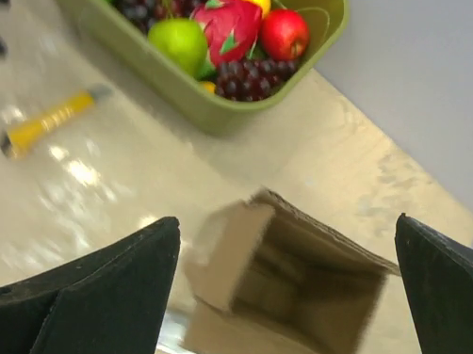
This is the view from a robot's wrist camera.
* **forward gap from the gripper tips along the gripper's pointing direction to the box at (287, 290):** 14.5 centimeters.
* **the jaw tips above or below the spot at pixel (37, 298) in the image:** Above.
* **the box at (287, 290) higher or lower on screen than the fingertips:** Lower.
